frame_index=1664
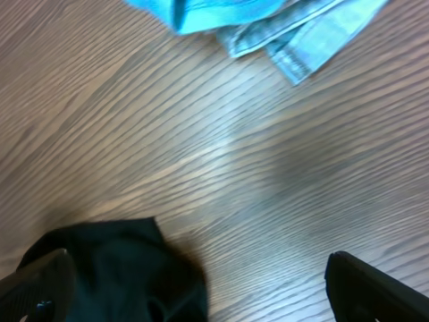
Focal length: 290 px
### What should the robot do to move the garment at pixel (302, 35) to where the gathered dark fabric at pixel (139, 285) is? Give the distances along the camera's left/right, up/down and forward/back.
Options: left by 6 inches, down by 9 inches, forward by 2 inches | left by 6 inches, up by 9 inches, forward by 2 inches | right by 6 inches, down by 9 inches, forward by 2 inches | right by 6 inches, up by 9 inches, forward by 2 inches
left by 6 inches, down by 9 inches, forward by 2 inches

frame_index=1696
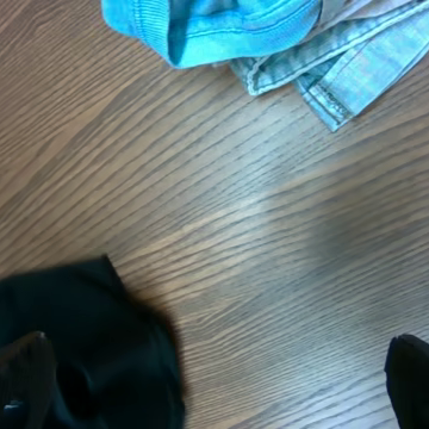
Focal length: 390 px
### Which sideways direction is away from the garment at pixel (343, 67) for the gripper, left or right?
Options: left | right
left

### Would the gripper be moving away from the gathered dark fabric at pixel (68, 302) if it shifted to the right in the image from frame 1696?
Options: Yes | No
Yes

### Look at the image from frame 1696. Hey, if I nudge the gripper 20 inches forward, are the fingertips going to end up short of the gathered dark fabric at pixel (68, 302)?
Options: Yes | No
No

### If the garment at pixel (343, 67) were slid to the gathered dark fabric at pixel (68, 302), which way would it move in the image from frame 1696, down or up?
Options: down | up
down

